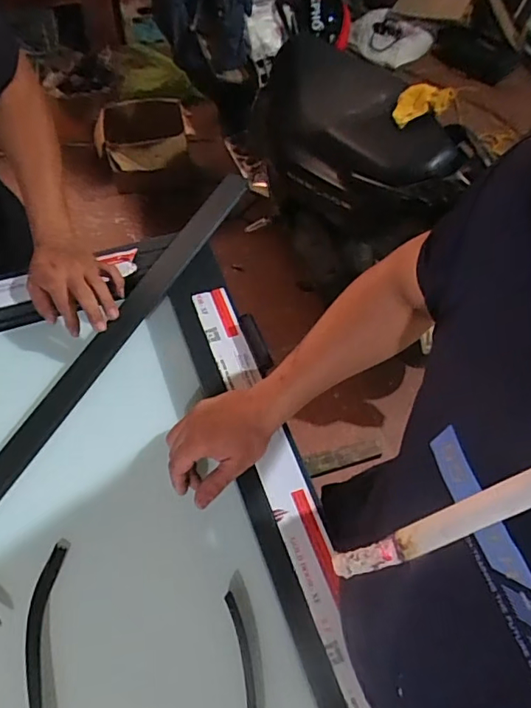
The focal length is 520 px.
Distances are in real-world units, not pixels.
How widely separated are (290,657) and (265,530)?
138 mm

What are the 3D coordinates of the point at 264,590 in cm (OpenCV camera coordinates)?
(-0.1, 27.7, 60.4)

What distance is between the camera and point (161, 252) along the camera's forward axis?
2.673ft

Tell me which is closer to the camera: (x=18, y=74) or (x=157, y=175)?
(x=18, y=74)

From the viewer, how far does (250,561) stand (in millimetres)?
615

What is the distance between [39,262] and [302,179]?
775 mm

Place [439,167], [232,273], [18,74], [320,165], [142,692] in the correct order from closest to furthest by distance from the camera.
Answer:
[142,692], [18,74], [439,167], [320,165], [232,273]

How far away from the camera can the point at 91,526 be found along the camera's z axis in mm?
635

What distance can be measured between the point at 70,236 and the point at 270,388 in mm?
387

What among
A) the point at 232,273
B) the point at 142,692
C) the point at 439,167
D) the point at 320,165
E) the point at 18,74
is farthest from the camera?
the point at 232,273

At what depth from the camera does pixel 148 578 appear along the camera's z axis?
1.997ft

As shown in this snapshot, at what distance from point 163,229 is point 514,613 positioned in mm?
2156

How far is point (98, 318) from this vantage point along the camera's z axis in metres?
0.720

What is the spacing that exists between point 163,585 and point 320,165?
993 millimetres

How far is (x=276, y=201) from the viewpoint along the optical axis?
1.506 metres

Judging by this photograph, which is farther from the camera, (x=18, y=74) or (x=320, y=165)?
(x=320, y=165)

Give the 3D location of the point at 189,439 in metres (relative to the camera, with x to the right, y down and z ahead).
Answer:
(-0.089, 0.100, 0.606)

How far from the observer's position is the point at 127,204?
2109 millimetres

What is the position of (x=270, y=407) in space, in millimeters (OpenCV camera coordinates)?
(6, 64, 618)

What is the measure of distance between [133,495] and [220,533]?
0.122 metres

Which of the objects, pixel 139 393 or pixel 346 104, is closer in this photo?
pixel 139 393

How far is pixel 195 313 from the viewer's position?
0.752 m

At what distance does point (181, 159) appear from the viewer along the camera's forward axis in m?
2.072
